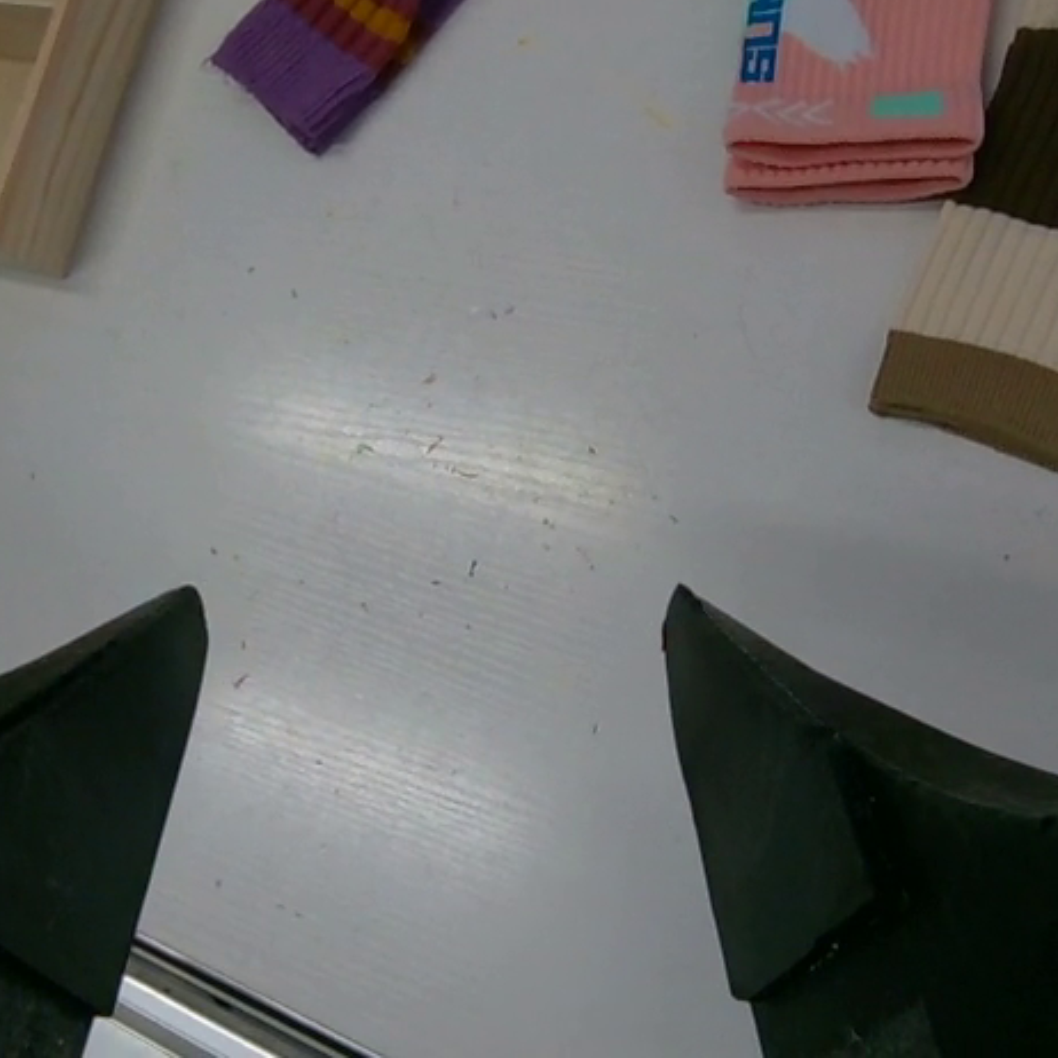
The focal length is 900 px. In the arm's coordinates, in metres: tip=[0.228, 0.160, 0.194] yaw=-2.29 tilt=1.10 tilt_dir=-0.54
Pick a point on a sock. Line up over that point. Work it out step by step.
Sock: pixel (859, 95)
Where the gripper would land: (626, 649)
Error right in the image: about 0.091 m
Error up in the image: about 0.186 m
Image right, in the arm's axes = (cos(yaw), sin(yaw)) = (cos(-2.29), sin(-2.29)) = (-0.659, -0.752)
Image up, in the arm's axes = (-sin(yaw), cos(yaw)) = (0.752, -0.659)
Move = error right * image right + error up * image up = 0.091 * (-0.659, -0.752) + 0.186 * (0.752, -0.659) = (0.080, -0.191) m
New position = tip + move = (0.228, 0.160) + (0.080, -0.191) = (0.308, -0.031) m
Distance to move = sqrt(0.080^2 + (-0.191)^2) = 0.207 m
Lined up to begin with (within 0.02 m)? 0.207 >= 0.02, so no
